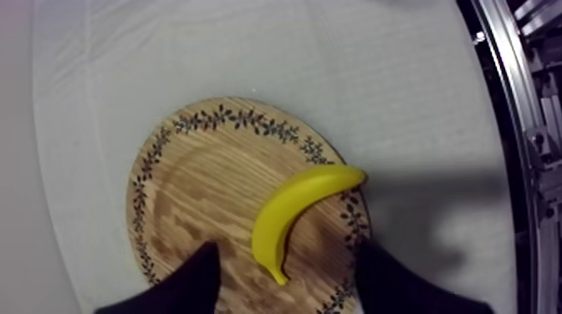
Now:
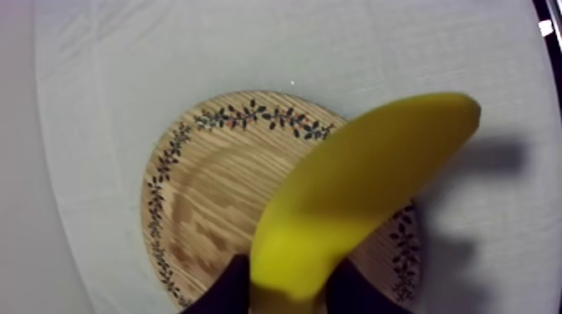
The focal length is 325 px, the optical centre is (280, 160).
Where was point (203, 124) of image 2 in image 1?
[181, 128]
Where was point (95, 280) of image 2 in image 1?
[83, 281]
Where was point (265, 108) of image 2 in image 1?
[231, 111]
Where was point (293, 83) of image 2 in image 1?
[254, 90]
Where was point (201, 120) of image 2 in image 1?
[179, 124]
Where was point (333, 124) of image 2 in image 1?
[286, 121]
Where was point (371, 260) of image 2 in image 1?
[325, 240]
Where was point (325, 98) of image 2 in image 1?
[280, 100]
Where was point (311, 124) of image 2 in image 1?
[268, 123]
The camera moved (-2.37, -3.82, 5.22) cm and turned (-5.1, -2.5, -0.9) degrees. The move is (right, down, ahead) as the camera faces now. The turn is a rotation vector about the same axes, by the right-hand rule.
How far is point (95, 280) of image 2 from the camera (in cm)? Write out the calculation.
Match in image 1: (83, 281)
Lens distortion: too large to triangulate
Estimated depth ≈ 49.5 cm
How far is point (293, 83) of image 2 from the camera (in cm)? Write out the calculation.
Match in image 1: (254, 90)
Lens distortion: small
With the camera's turn undone = (254, 90) rotated by (5.1, 2.5, 0.9) degrees = (269, 59)
Parallax in x = 269 - 293 = -24 px
Pixels from centre = 269 - 280 = -11 px
Depth = (focal length * move right - pixels from centre * move ahead) / parallax = (325 * (-2.37) - (-11) * 5.22) / (-24) = (-770.25 - (-57.42)) / (-24) = -712.83 / (-24) = 29.7 cm
